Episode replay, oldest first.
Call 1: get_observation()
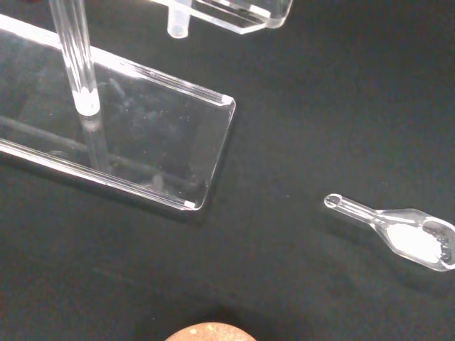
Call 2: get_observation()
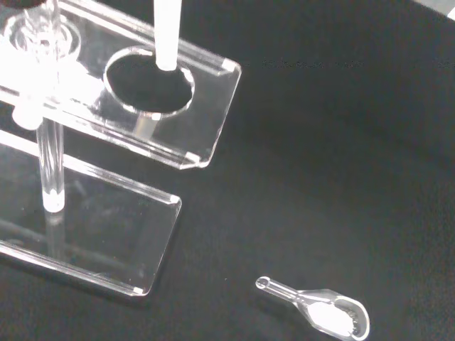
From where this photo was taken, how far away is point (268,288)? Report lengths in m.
0.387m
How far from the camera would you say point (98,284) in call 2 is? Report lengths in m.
0.347m
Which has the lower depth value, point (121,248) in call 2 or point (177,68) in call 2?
point (177,68) in call 2
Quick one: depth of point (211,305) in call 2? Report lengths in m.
0.366m
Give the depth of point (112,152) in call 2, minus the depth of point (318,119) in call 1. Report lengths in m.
0.061m
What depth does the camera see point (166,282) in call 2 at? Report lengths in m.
0.364m
